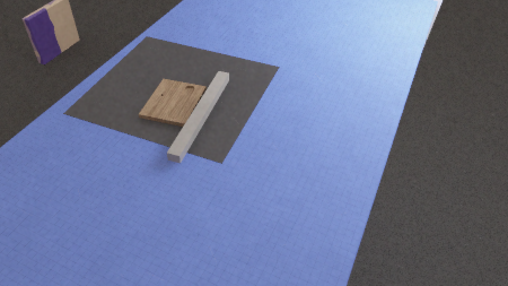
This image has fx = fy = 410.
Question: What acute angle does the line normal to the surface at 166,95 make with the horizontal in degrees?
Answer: 90

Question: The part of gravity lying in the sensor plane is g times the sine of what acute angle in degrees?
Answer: 47

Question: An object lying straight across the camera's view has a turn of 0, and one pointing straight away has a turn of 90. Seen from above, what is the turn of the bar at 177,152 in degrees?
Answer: 74

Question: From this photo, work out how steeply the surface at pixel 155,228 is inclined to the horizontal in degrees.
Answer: 0

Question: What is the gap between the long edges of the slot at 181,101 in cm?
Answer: 2

